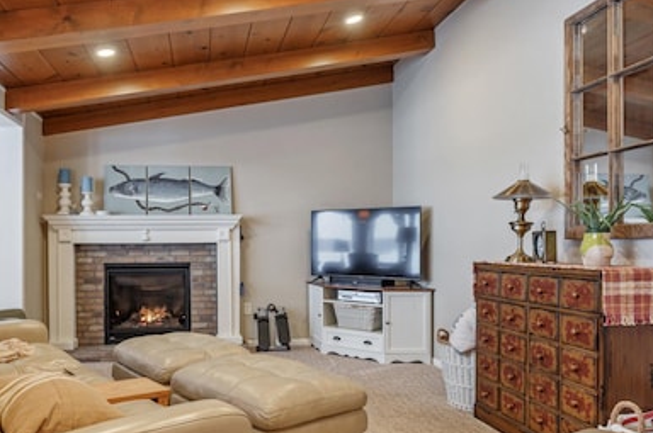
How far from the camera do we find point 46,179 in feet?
16.2

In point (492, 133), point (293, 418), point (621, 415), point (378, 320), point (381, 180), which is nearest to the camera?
point (293, 418)

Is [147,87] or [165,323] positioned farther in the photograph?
[165,323]

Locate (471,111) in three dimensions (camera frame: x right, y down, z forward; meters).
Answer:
(1.11, -0.81, 4.23)

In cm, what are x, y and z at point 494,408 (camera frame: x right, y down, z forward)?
(96, 113, 312)

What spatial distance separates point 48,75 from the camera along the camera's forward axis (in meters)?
3.90

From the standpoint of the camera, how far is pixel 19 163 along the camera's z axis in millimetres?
4176

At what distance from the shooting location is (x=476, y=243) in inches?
162

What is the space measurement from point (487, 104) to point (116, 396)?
10.7ft

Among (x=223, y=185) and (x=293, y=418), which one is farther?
(x=223, y=185)

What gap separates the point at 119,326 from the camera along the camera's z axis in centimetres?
501

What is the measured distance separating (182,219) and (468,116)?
277 centimetres

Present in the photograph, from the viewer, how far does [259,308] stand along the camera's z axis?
5.35 meters

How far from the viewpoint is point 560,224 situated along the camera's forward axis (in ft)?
10.8

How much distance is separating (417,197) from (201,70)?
7.66 ft

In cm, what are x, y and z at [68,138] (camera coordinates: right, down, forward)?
(-259, -78, 501)

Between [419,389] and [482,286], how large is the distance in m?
1.04

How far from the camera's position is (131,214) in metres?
5.02

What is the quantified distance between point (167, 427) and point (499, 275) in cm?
237

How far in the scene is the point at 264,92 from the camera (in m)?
5.46

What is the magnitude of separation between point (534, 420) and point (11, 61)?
398cm

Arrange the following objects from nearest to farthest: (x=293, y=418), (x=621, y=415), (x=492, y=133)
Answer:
1. (x=293, y=418)
2. (x=621, y=415)
3. (x=492, y=133)

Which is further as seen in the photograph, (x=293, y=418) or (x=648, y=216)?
(x=648, y=216)
